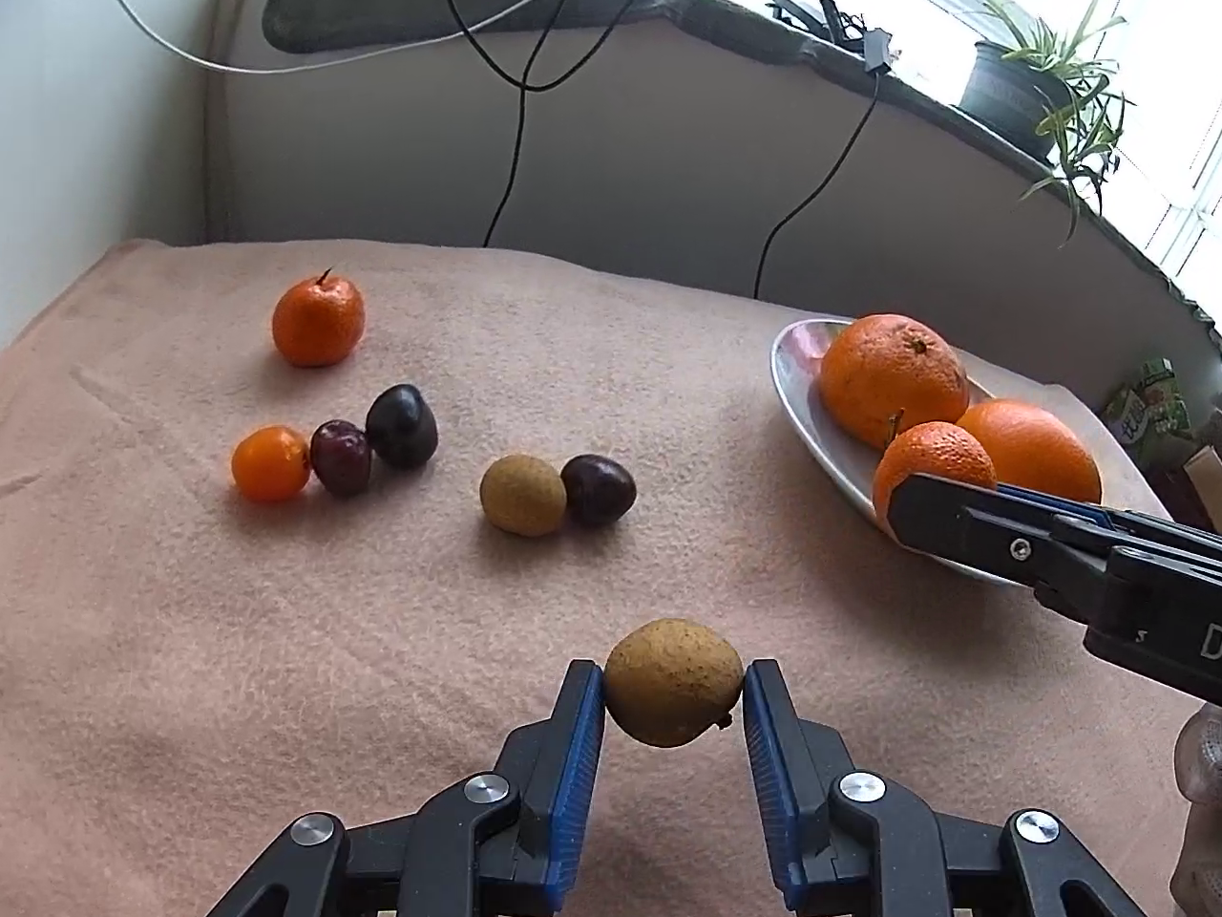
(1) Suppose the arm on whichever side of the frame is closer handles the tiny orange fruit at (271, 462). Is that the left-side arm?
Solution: yes
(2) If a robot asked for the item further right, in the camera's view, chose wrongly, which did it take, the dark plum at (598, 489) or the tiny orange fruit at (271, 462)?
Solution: the tiny orange fruit
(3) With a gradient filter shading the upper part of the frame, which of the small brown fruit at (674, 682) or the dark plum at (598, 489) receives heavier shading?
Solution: the dark plum
